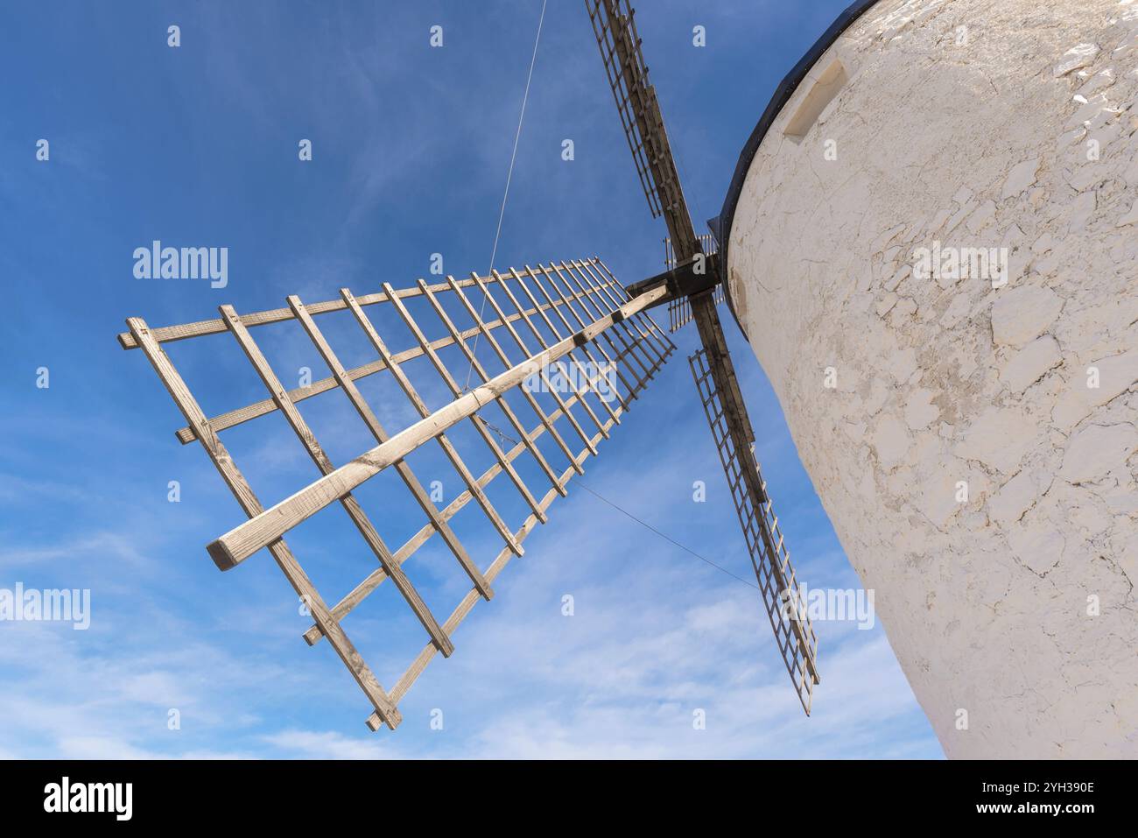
[request] please estimate depth for the recessed vent in wall at (816, 101)
Report lengths in centimetres.
[reply] 486
[request] Find the depth of the surface at (1057, 288). Report lengths in centimetres.
[reply] 310
[request] Depth of the surface at (1003, 255) from the viewer (centimetres)?
[reply] 332
[request] Estimate the real-world distance between the recessed vent in wall at (816, 101) and the surface at (1057, 288). Report lengths in centimetres.
[reply] 259
